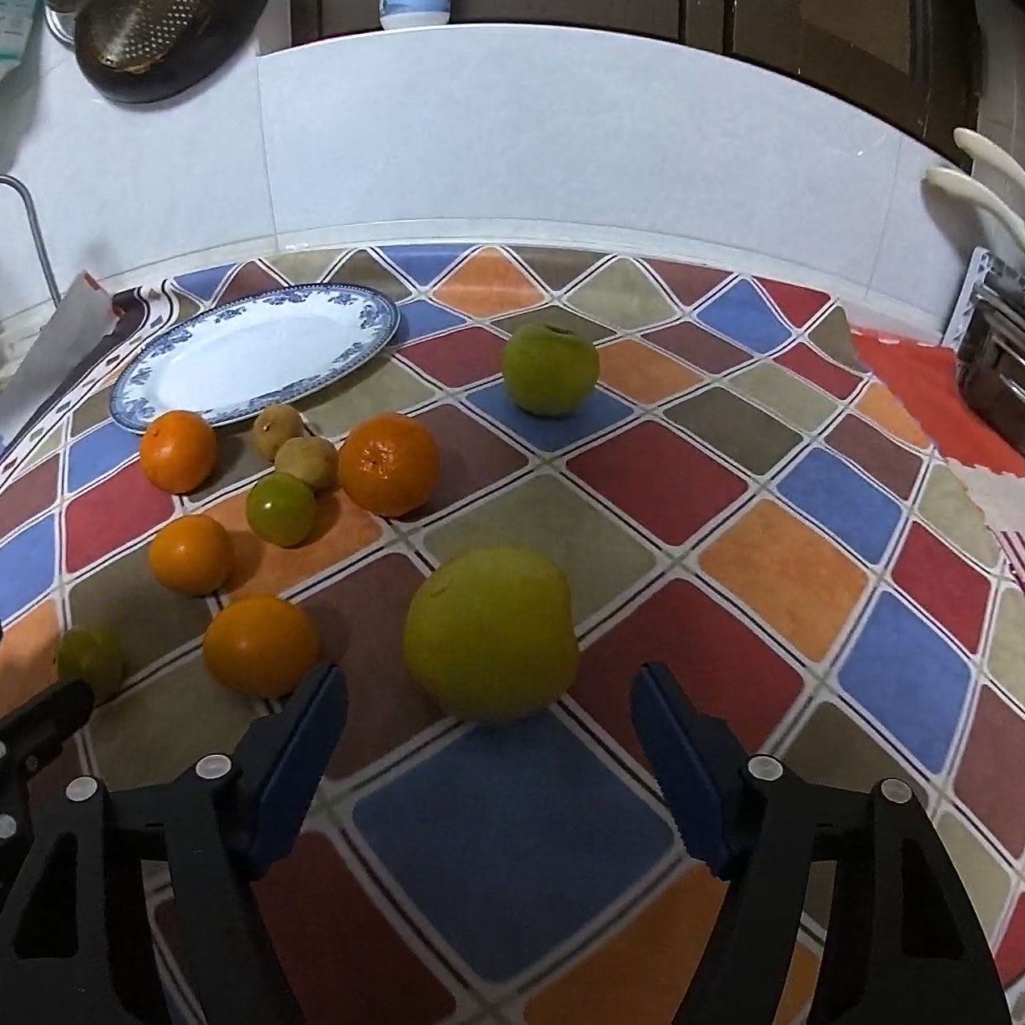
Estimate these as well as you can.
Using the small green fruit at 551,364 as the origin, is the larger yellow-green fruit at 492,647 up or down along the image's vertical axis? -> Down
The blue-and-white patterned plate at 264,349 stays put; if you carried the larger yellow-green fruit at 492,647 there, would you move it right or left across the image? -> Left
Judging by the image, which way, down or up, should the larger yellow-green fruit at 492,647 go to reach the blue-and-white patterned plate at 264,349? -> Up
